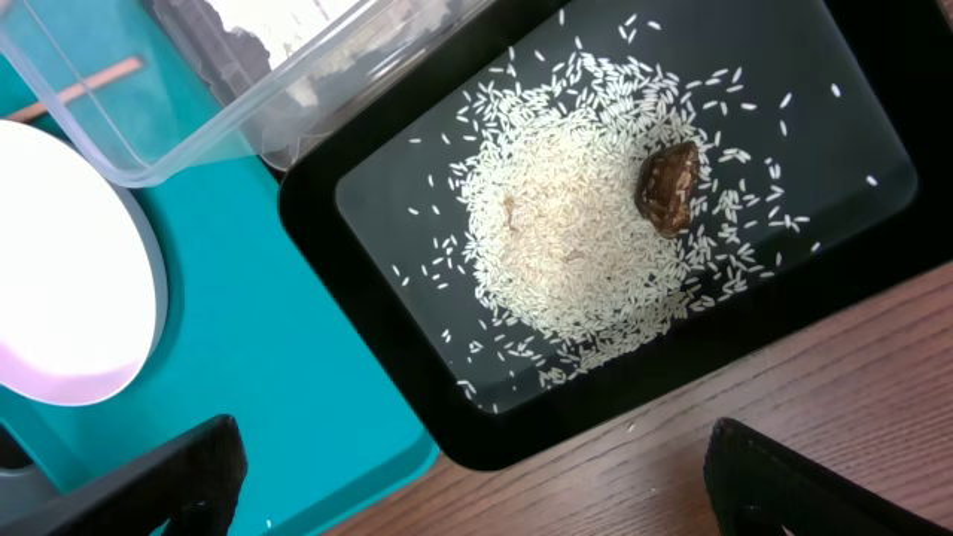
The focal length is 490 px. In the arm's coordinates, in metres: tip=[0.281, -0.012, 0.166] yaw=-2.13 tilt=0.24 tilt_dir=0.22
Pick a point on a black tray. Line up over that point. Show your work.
Black tray: pixel (895, 250)
Going straight down, the gripper lands at: (529, 252)
Offset right in the picture: about 0.162 m
Offset up in the picture: about 0.011 m
Picture right, in the arm's axes = (cos(yaw), sin(yaw)) = (cos(-2.13), sin(-2.13)) = (-0.531, -0.848)
Picture up, in the arm's axes = (-sin(yaw), cos(yaw)) = (0.848, -0.531)
Move = offset right * picture right + offset up * picture up = 0.162 * (-0.531, -0.848) + 0.011 * (0.848, -0.531) = (-0.077, -0.143) m
Target = tip + move = (0.281, -0.012) + (-0.077, -0.143) = (0.204, -0.155) m
Length of the move = sqrt((-0.077)^2 + (-0.143)^2) = 0.162 m
Lined up before the move (within 0.02 m)? 0.162 >= 0.02, so no
